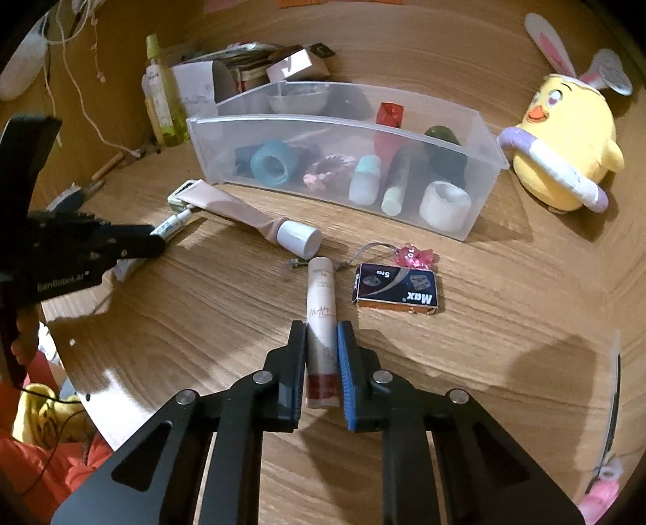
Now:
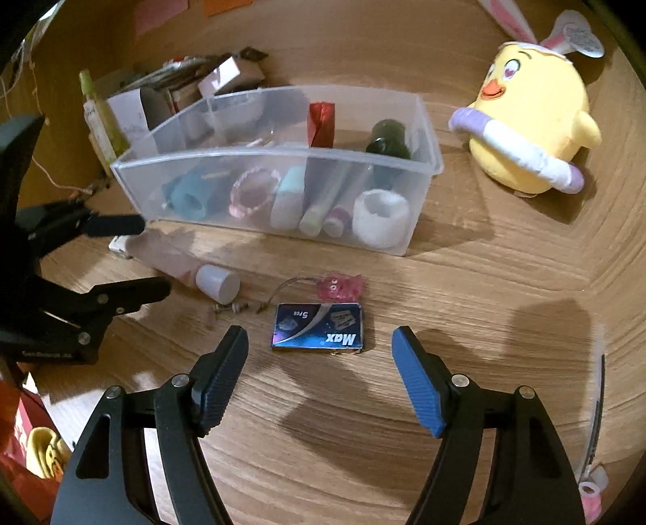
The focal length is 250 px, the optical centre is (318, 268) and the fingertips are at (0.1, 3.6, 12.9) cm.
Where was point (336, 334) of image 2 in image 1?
[415, 293]
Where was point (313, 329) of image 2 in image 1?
[395, 287]
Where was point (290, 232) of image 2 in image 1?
[367, 206]
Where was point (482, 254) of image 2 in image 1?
[524, 252]
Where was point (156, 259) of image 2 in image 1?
[230, 210]
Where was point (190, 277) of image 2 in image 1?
[272, 229]
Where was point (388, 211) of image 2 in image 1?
[453, 200]
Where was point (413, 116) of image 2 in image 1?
[472, 127]
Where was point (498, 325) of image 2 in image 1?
[539, 310]
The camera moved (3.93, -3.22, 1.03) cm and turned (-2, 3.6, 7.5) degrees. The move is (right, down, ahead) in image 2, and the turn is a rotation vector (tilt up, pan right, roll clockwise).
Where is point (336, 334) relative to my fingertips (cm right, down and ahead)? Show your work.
In image 1: (415, 293)
Lens distortion: too large to triangulate
Estimated depth ~ 12.9 cm
Right of the camera = (x - centre x) * depth / focal length = (336 - 318) * 12.9 / 250 = 0.9 cm
Down from the camera = (y - centre y) * depth / focal length = (334 - 268) * 12.9 / 250 = 3.4 cm
Offset = (right, down, depth) - fingertips = (0.9, 3.4, 12.9) - (0.1, 3.6, 12.9) = (0.8, -0.2, 0.0) cm
Is that point where the fingertips would close? yes
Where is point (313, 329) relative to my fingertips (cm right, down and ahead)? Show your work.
In image 1: (395, 287)
Lens distortion: small
With the camera's turn undone = (395, 287) rotated by (2, -3.6, -7.5) degrees = (379, 269)
Disparity in x = 379 - 313 = 66 px
Pixels from centre = 379 - 318 = 61 px
Depth = (focal length * move right - pixels from centre * move ahead) / disparity = (250 * 3.93 - 61 * 1.03) / 66 = (982.5 - 62.83) / 66 = 919.67 / 66 = 13.9 cm
Right of the camera = (x - centre x) * depth / focal length = (313 - 318) * 13.9 / 250 = -0.3 cm
Down from the camera = (y - centre y) * depth / focal length = (329 - 268) * 13.9 / 250 = 3.4 cm
Offset = (right, down, depth) - fingertips = (-0.3, 3.4, 13.9) - (0.1, 3.6, 12.9) = (-0.4, -0.2, 1.0) cm
Is that point where the fingertips would close? maybe
